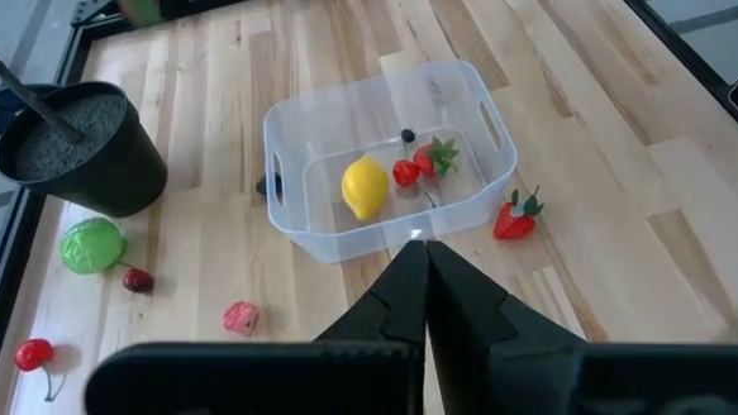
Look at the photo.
In Hebrew reading order, which of the tiny dark berry seen at (406, 138) or the cherry seen at (36, 354) would be read first? Answer: The tiny dark berry
Imagine arms parked at each side of the frame. Which arm, right or left, would need to stretch more to reach the cherry seen at (36, 354)? Answer: Right
With y measured upward from the image's bottom edge, which of the yellow lemon seen at (363, 187) or the cherry seen at (36, 354) comes first when sorting by y descending? Answer: The yellow lemon
